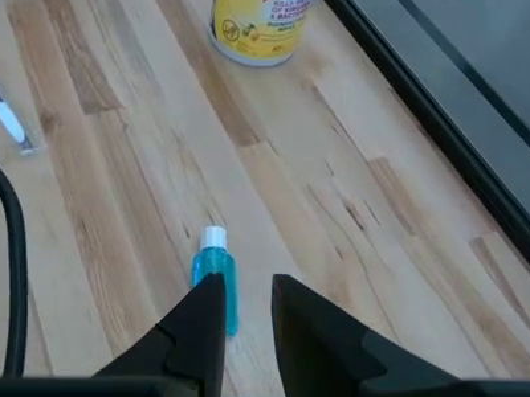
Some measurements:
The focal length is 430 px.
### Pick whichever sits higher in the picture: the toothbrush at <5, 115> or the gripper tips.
The toothbrush at <5, 115>

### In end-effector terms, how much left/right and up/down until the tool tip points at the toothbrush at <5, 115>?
208 mm to the left, then 3 mm up

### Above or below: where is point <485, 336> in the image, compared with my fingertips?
Below

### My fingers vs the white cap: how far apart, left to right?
5 mm to the left

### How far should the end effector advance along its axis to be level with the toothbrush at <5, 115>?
Approximately 330 mm

